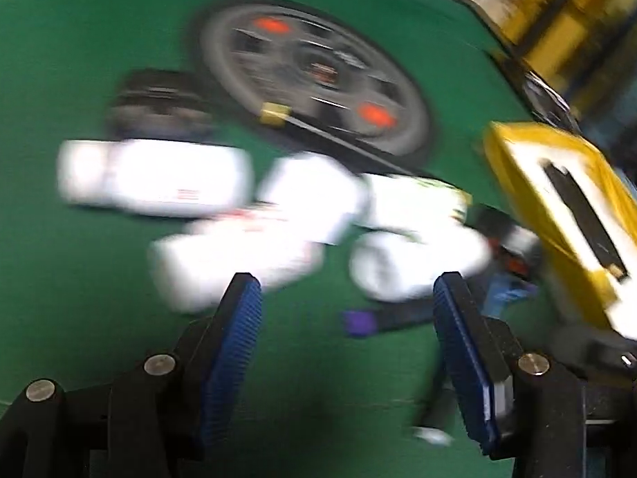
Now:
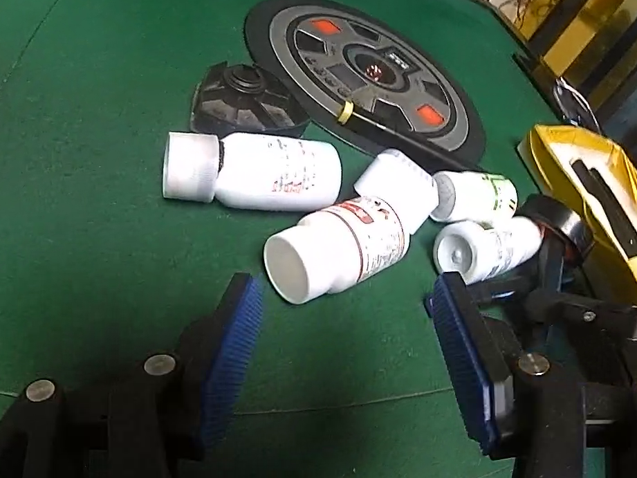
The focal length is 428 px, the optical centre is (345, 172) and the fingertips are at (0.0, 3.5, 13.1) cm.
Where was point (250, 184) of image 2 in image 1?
[146, 190]
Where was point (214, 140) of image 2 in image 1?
[115, 147]
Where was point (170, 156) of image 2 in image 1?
[68, 164]
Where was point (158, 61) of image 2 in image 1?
[89, 67]
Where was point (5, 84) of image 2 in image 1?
out of view
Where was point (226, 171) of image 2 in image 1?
[121, 178]
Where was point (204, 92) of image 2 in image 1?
[116, 99]
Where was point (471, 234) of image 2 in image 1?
[391, 248]
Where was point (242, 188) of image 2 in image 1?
[137, 195]
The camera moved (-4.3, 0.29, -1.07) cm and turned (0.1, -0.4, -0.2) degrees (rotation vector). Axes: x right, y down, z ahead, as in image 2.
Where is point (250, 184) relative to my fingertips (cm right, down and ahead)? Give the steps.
Match in image 1: (146, 190)
Lens distortion: too large to triangulate
Estimated depth ≈ 17.9 cm
Right of the camera = (x - centre x) × depth / focal length = (250 - 345) × 17.9 / 428 = -4.0 cm
Down from the camera = (y - centre y) × depth / focal length = (184 - 172) × 17.9 / 428 = 0.5 cm
Offset = (right, down, depth) - fingertips = (-4.0, 0.5, 17.9) - (0.0, 3.5, 13.1) = (-4.0, -3.0, 4.8) cm
Would closing now pinch that exact spot? no
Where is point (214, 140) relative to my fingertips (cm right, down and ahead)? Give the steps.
Match in image 1: (115, 147)
Lens distortion: too large to triangulate
Estimated depth ≈ 17.7 cm
Right of the camera ≈ -5.6 cm
Down from the camera ≈ -1.4 cm
Offset = (right, down, depth) - fingertips = (-5.6, -1.4, 17.7) - (0.0, 3.5, 13.1) = (-5.6, -4.9, 4.6) cm
Would closing now pinch that exact spot? no
